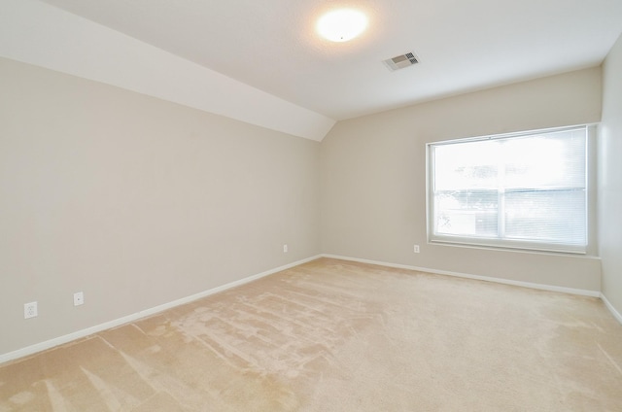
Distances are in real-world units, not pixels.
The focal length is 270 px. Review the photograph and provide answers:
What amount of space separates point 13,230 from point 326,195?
4342 millimetres

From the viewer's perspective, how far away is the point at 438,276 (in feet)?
13.5

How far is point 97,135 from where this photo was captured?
2559 mm

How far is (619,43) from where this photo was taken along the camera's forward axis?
2.52m

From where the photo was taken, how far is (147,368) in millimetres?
1960

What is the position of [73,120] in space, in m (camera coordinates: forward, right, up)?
(2.42, -2.15, 0.77)

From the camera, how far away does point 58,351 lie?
2.21m

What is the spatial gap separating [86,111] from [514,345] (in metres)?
4.30

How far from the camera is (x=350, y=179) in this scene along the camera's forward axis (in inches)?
203

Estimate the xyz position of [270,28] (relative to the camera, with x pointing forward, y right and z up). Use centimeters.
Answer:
(229, -35, 152)

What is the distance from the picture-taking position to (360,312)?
2.90 m

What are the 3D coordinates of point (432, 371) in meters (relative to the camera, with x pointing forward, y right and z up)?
(1.88, 0.86, -1.17)

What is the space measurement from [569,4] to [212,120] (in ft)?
12.0

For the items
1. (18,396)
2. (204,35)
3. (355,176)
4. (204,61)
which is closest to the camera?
(18,396)

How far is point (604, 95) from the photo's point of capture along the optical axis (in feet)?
9.93

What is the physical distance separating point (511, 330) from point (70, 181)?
13.9ft

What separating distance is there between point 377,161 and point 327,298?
2670 mm

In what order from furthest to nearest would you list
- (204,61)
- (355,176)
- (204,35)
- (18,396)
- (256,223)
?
(355,176), (256,223), (204,61), (204,35), (18,396)

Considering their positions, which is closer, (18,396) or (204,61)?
(18,396)

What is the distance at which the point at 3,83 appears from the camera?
207 cm

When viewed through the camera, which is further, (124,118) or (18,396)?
(124,118)

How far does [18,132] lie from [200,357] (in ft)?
7.59

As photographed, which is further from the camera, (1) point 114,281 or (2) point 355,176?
(2) point 355,176
